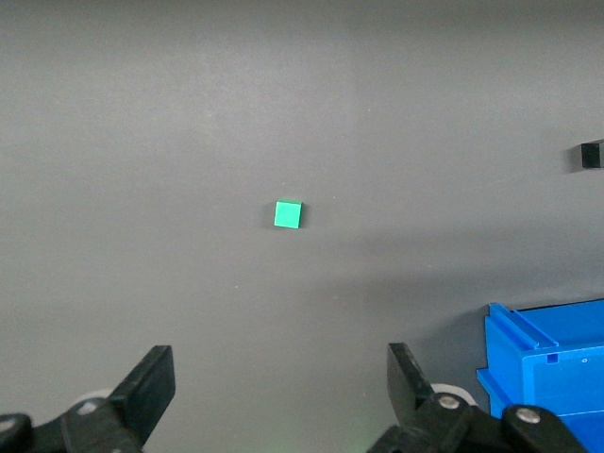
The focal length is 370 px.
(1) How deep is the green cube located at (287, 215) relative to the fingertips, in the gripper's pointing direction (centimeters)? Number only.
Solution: 37.9
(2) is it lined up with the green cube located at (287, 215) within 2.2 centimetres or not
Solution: no
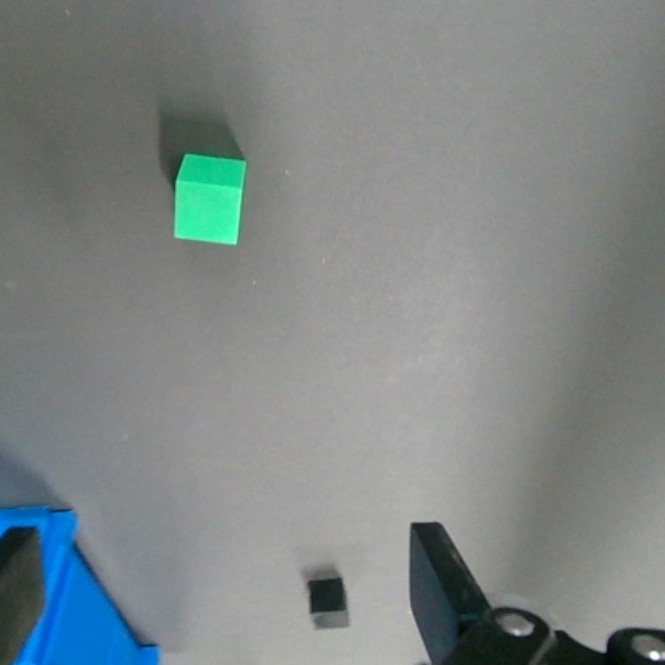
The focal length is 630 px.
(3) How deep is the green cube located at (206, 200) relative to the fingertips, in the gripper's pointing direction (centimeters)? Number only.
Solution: 18.2
